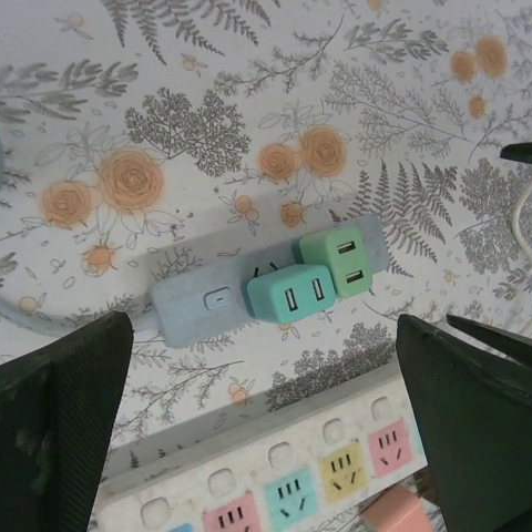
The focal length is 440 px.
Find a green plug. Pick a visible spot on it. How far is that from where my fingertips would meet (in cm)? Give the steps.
Where the fingertips would meet: at (262, 321), depth ≈ 14.9 cm
Green plug: at (344, 258), depth ≈ 25.6 cm
Forward = object depth - fingertip depth = 25.6 - 14.9 = 10.7 cm
Right of the fingertips ≈ 4.9 cm
Down from the fingertips ≈ -2.4 cm
Total distance = sqrt(forward^2 + right^2 + down^2) = sqrt(10.7^2 + 4.9^2 + (-2.4)^2) = 12.0 cm
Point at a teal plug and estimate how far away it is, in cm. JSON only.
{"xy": [289, 297], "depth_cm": 24.4}
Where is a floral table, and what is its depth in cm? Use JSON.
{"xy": [440, 133], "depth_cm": 38.3}
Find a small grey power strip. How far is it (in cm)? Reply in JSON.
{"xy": [198, 306], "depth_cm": 26.8}
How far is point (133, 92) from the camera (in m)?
0.283
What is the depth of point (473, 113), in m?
0.399
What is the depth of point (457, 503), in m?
0.101
